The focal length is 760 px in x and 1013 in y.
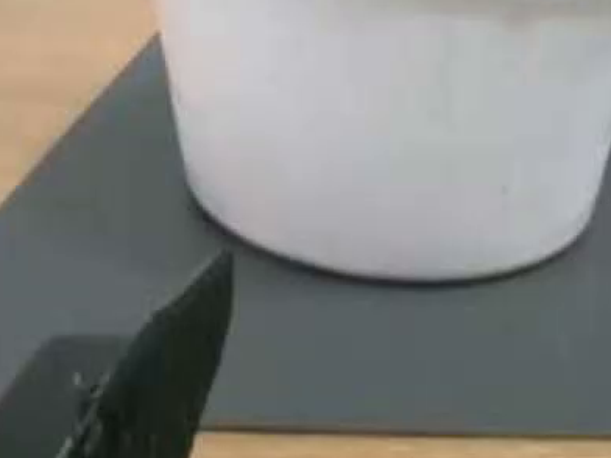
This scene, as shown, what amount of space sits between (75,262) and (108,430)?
0.733ft

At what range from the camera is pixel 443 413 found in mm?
241

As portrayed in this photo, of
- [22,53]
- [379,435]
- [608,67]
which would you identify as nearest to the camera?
[379,435]

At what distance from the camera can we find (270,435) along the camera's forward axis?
23.8cm

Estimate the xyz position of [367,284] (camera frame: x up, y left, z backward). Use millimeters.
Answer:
(-17, -25, -304)

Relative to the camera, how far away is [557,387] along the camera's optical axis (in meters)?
0.25

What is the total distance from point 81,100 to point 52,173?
10.2cm

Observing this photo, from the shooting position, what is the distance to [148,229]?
1.094ft

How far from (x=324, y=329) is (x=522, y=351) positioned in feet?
0.24

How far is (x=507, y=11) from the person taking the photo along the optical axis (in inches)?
9.95

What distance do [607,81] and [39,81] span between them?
345mm

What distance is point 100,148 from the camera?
1.320ft

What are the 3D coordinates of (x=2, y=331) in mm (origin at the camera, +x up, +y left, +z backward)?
(-26, 98, -275)

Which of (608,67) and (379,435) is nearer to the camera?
(379,435)

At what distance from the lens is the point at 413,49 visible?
0.26 meters

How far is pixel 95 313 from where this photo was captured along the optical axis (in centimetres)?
28.2

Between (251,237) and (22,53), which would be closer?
(251,237)

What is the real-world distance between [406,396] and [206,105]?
118 mm

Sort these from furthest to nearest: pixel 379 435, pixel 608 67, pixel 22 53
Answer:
pixel 22 53
pixel 608 67
pixel 379 435

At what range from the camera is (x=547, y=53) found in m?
0.27

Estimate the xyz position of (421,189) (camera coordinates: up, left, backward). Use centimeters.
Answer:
(1.1, -4.4, -28.2)

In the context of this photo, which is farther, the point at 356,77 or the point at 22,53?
the point at 22,53

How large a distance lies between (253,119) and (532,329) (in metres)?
0.12
